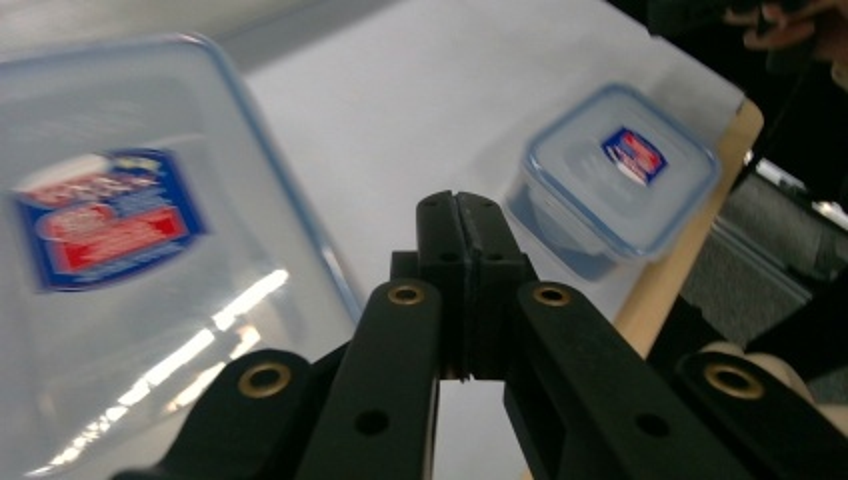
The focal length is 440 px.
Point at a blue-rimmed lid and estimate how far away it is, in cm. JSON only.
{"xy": [619, 165], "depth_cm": 24.6}
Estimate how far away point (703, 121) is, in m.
0.385
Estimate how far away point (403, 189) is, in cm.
26.8
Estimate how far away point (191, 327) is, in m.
0.200
